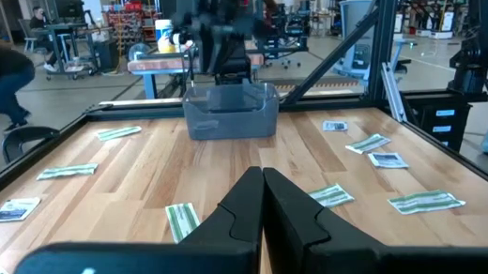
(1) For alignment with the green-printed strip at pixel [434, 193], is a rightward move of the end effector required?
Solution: yes
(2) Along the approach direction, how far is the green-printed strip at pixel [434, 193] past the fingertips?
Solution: 26.6 cm
